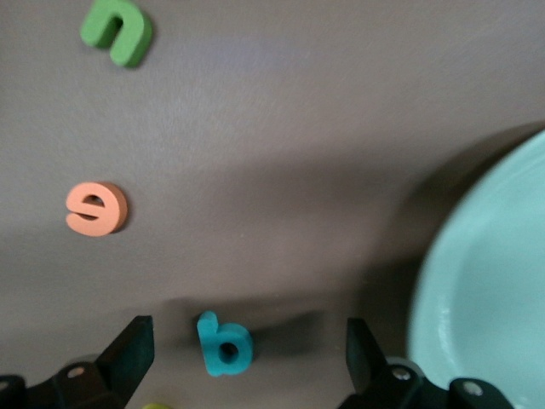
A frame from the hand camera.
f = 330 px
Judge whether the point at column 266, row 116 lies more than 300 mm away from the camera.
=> no
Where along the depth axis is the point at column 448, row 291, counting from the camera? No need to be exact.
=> 153 mm
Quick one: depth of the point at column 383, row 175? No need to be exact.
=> 153 mm
